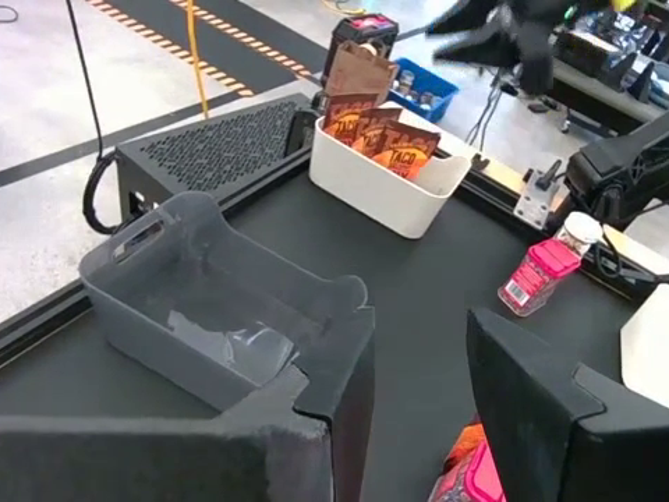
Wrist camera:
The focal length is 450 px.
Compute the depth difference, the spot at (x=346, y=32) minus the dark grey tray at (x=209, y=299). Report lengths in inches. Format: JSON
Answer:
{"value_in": 80.0}
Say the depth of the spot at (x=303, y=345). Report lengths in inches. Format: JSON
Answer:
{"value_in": 17.4}
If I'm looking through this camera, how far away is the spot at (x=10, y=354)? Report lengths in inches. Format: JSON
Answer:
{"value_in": 14.3}
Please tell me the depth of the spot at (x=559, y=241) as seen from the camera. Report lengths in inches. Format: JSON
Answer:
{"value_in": 21.3}
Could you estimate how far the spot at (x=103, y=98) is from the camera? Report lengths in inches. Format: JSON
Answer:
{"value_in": 85.8}
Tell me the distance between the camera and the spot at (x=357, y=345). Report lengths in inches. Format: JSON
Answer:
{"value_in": 3.3}
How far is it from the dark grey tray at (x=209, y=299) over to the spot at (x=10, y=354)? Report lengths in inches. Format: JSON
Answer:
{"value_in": 6.1}
